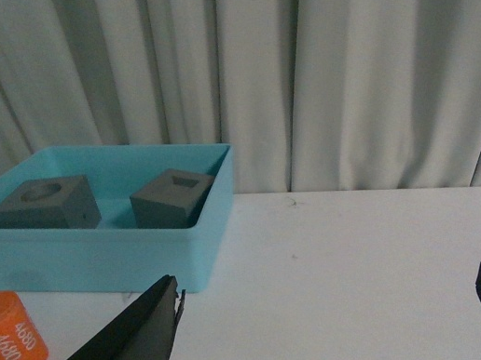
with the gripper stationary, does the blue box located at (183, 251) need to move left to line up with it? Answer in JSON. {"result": false}
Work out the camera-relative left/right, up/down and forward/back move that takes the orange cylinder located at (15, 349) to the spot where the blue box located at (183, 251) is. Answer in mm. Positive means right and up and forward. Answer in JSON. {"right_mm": 144, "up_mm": 84, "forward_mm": 65}
